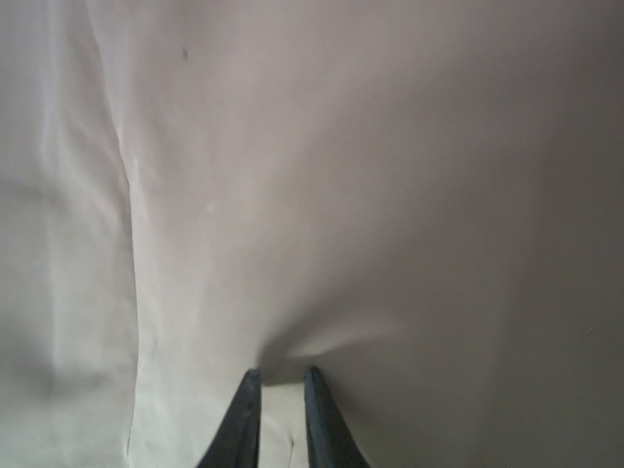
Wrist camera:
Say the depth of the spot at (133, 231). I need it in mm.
Approximately 101 millimeters

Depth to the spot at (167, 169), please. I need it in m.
Approximately 0.092 meters

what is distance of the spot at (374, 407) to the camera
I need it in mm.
Approximately 87 millimeters

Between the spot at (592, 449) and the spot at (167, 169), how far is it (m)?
Approximately 0.141 meters

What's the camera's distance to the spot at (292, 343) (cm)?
Approximately 9.2 centimeters

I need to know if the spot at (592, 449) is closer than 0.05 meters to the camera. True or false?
False

